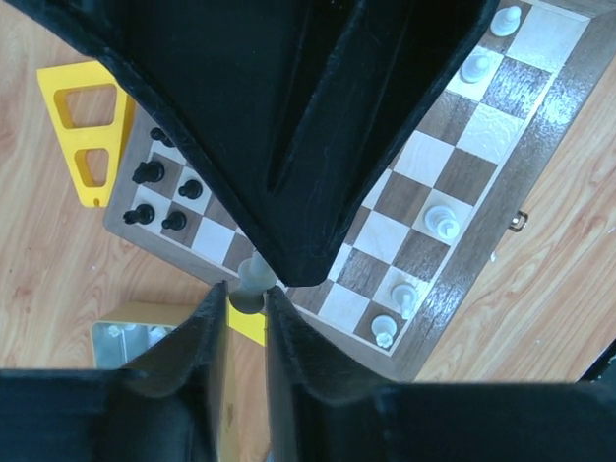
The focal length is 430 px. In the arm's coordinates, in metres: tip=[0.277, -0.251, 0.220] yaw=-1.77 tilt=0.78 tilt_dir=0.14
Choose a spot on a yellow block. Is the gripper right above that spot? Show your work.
Yellow block: at (70, 78)
Going straight down, the gripper lands at: (328, 222)
Error right in the image: about -0.224 m
Error up in the image: about 0.118 m
Image right, in the arm's axes = (cos(yaw), sin(yaw)) = (cos(-1.77), sin(-1.77)) = (-0.198, -0.980)
Image up, in the arm's axes = (-sin(yaw), cos(yaw)) = (0.980, -0.198)
Move = error right * image right + error up * image up = -0.224 * (-0.198, -0.980) + 0.118 * (0.980, -0.198) = (0.160, 0.196) m
Target = tip + move = (0.277, -0.251) + (0.160, 0.196) = (0.437, -0.055) m
Length of the move = sqrt(0.160^2 + 0.196^2) = 0.253 m
Lined up (within 0.02 m)? 0.253 >= 0.02, so no
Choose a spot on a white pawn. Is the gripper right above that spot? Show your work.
White pawn: at (505, 24)
Going straight down, the gripper lands at: (328, 222)
Error right in the image: about 0.108 m
Error up in the image: about 0.133 m
Image right, in the arm's axes = (cos(yaw), sin(yaw)) = (cos(-1.77), sin(-1.77)) = (-0.198, -0.980)
Image up, in the arm's axes = (-sin(yaw), cos(yaw)) = (0.980, -0.198)
Move = error right * image right + error up * image up = 0.108 * (-0.198, -0.980) + 0.133 * (0.980, -0.198) = (0.109, -0.132) m
Target = tip + move = (0.277, -0.251) + (0.109, -0.132) = (0.386, -0.383) m
Length of the move = sqrt(0.109^2 + (-0.132)^2) = 0.171 m
Lined up (within 0.02 m)? 0.171 >= 0.02, so no
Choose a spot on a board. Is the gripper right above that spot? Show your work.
Board: at (462, 147)
Going straight down, the gripper lands at: (328, 222)
Error right in the image: about 0.090 m
Error up in the image: about 0.058 m
Image right, in the arm's axes = (cos(yaw), sin(yaw)) = (cos(-1.77), sin(-1.77)) = (-0.198, -0.980)
Image up, in the arm's axes = (-sin(yaw), cos(yaw)) = (0.980, -0.198)
Move = error right * image right + error up * image up = 0.090 * (-0.198, -0.980) + 0.058 * (0.980, -0.198) = (0.039, -0.100) m
Target = tip + move = (0.277, -0.251) + (0.039, -0.100) = (0.316, -0.351) m
Length of the move = sqrt(0.039^2 + (-0.100)^2) = 0.107 m
Lined up (within 0.02 m)? 0.107 >= 0.02, so no
